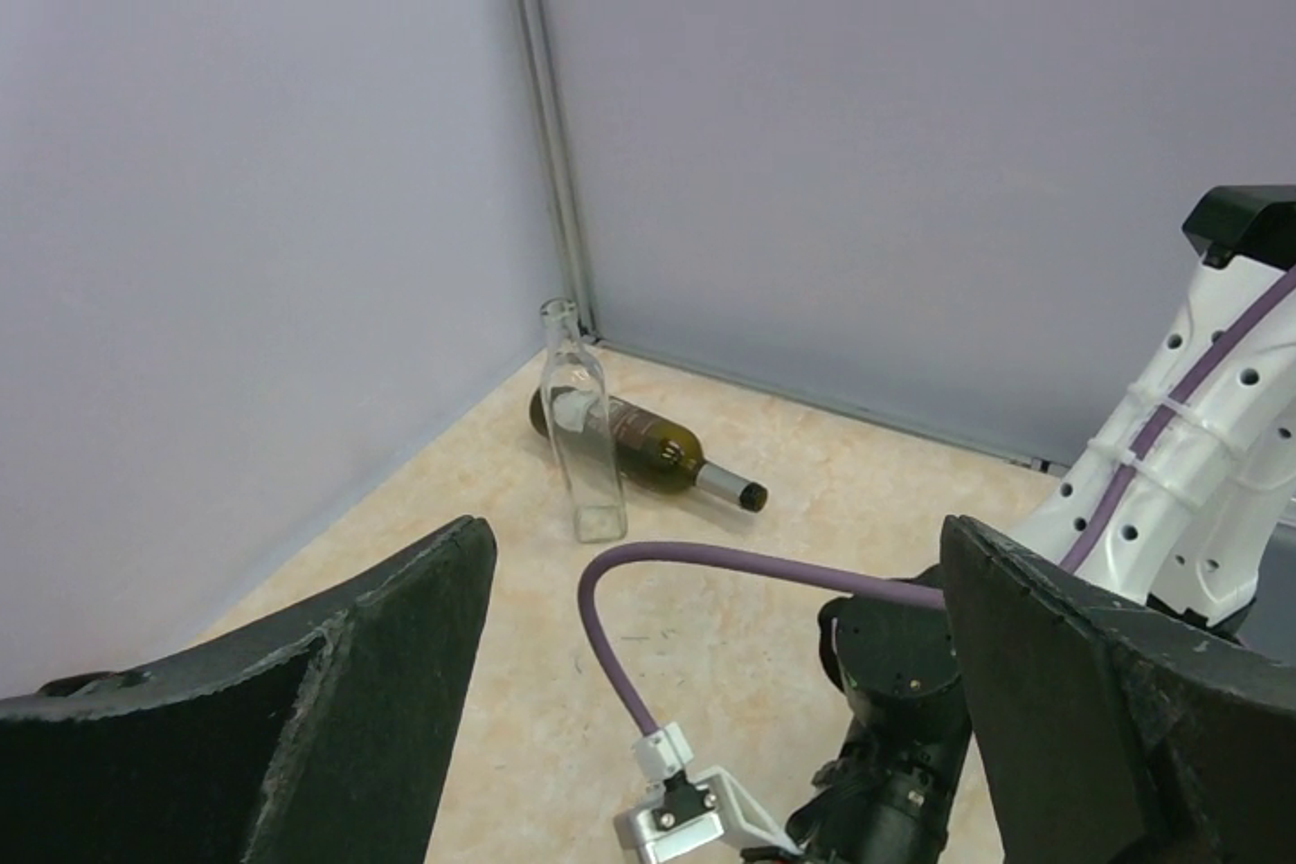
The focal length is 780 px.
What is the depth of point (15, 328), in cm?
55.0
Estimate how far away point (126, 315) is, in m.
0.611
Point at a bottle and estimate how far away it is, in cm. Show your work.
Position in the image: (575, 396)
Edge pixels: (551, 427), (609, 414)
Span in the image = sqrt((609 - 551)^2 + (427 - 414)^2) = 59 px
Real span ≈ 5.4 cm
Distance from the camera = focal length * real span / span in the image = 780 * 5.4 / 59 = 71.4 cm
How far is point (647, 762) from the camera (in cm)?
32.3
